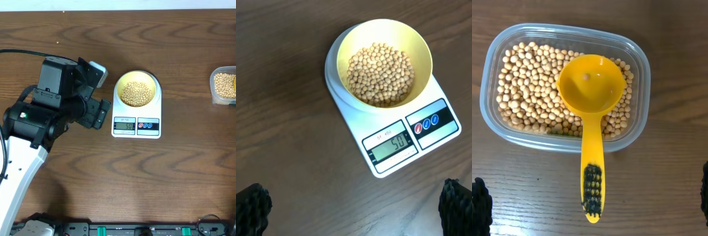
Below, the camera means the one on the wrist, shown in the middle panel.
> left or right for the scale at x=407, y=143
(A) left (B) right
(B) right
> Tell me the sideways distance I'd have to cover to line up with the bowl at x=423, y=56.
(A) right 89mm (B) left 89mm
(A) right 89mm
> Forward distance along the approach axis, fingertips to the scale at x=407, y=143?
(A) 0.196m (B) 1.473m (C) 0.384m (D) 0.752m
(A) 0.196m
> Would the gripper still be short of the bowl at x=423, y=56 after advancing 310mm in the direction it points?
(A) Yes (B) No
(B) No
